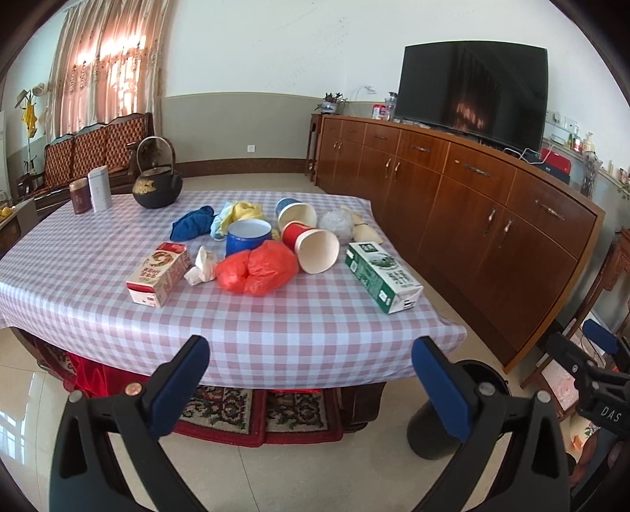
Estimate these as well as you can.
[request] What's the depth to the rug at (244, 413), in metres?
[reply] It's roughly 0.471 metres from the lens.
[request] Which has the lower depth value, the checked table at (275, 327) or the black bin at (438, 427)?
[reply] That's the checked table.
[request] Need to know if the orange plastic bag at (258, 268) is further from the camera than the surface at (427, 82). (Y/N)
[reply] N.
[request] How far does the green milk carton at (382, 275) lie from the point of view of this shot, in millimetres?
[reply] About 310 millimetres from the camera.
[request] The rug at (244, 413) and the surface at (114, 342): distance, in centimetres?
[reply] Best guess: 34.7 centimetres.
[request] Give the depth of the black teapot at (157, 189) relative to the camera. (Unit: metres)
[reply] The camera is 0.495 metres from the black teapot at (157, 189).
